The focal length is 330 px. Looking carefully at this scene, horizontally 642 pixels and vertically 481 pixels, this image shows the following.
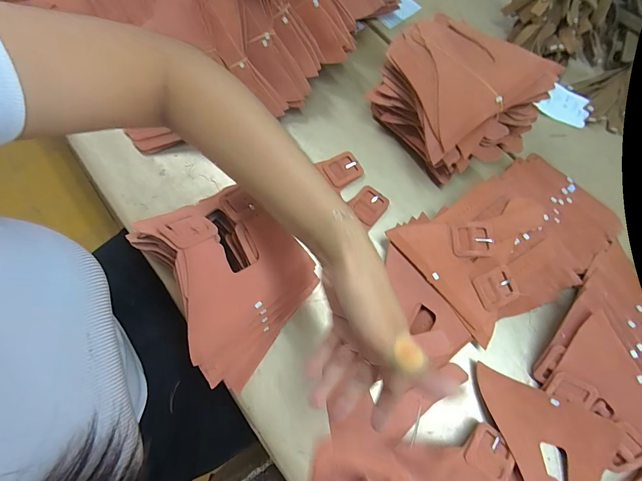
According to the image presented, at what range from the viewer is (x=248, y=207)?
13.89 inches

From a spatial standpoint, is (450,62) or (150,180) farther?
(150,180)

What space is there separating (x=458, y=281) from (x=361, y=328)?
24.9cm

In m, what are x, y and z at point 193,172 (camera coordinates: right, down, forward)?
(-0.190, -0.101, 0.497)

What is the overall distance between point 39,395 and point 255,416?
0.25 m

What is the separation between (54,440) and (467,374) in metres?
0.41

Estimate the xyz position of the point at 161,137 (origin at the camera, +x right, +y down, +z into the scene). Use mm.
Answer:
(-237, -152, 495)

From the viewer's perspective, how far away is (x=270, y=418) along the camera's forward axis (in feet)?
1.31

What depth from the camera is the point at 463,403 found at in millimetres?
405

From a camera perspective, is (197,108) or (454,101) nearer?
(197,108)

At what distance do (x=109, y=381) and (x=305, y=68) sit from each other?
0.45 m

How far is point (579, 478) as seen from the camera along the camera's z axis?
1.226ft

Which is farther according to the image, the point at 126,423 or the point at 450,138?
the point at 450,138

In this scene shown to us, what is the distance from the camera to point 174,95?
23.5cm

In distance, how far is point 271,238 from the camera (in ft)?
1.17

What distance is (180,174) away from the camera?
497 mm

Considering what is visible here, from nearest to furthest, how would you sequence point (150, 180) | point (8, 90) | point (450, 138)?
point (8, 90) < point (450, 138) < point (150, 180)

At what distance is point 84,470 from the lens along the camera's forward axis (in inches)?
7.77

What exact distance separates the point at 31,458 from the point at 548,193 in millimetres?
594

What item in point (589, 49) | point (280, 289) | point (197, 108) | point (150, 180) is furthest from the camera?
point (589, 49)

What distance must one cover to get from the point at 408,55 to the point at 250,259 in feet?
1.15

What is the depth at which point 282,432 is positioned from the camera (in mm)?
394

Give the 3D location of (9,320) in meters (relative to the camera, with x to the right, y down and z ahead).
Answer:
(-0.181, 0.047, 0.194)
